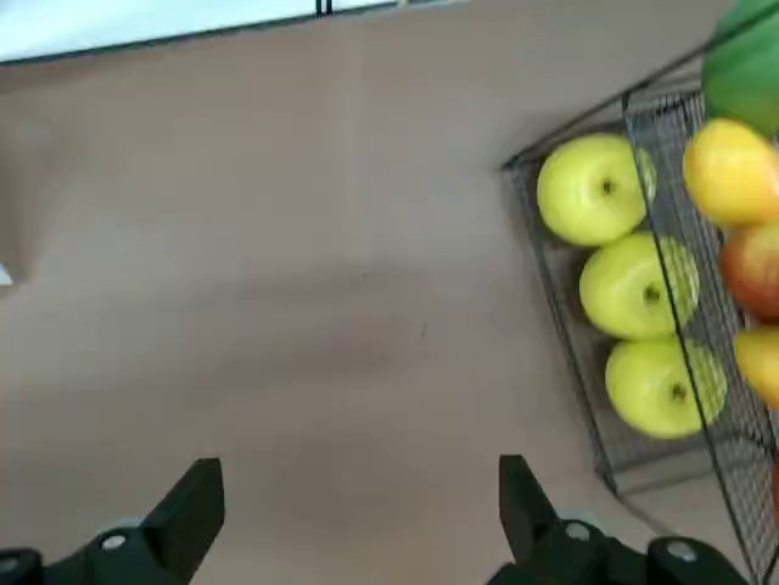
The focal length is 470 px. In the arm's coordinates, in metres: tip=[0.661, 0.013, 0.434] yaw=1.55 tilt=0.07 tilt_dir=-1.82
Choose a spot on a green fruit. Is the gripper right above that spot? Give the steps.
Green fruit: pixel (743, 67)
Where the gripper would land: (409, 304)
Gap right in the picture ≈ 0.212 m
Gap up in the picture ≈ 0.176 m
Picture right, in the arm's axes = (cos(yaw), sin(yaw)) = (cos(1.55), sin(1.55)) = (0.021, 1.000)
Picture up, in the arm's axes = (-sin(yaw), cos(yaw)) = (-1.000, 0.021)
Move = gap right * picture right + gap up * picture up = 0.212 * (0.021, 1.000) + 0.176 * (-1.000, 0.021) = (-0.172, 0.216) m
Goal = tip + move = (0.661, 0.013) + (-0.172, 0.216) = (0.489, 0.229) m
Distance to move = sqrt((-0.172)^2 + 0.216^2) = 0.276 m
Lined up (within 0.02 m)? 0.276 >= 0.02, so no
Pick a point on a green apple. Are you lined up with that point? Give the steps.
Green apple: pixel (590, 198)
Where the gripper would land: (409, 304)
Gap right in the picture ≈ 0.176 m
Gap up in the picture ≈ 0.114 m
Picture right, in the arm's axes = (cos(yaw), sin(yaw)) = (cos(1.55), sin(1.55)) = (0.021, 1.000)
Picture up, in the arm's axes = (-sin(yaw), cos(yaw)) = (-1.000, 0.021)
Move = gap right * picture right + gap up * picture up = 0.176 * (0.021, 1.000) + 0.114 * (-1.000, 0.021) = (-0.110, 0.178) m
Goal = tip + move = (0.661, 0.013) + (-0.110, 0.178) = (0.551, 0.191) m
Distance to move = sqrt((-0.110)^2 + 0.178^2) = 0.209 m
Lined up (within 0.02 m)? 0.209 >= 0.02, so no
